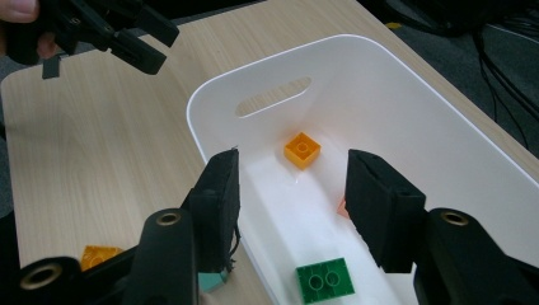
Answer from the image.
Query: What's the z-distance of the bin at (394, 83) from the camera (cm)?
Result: 24.1 centimeters
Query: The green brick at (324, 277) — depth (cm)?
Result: 25.6 centimeters
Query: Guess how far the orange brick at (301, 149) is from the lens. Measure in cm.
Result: 33.4 centimeters
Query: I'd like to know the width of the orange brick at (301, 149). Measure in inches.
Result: 1.4 inches
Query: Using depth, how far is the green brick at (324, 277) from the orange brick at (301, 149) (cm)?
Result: 14.4 centimeters
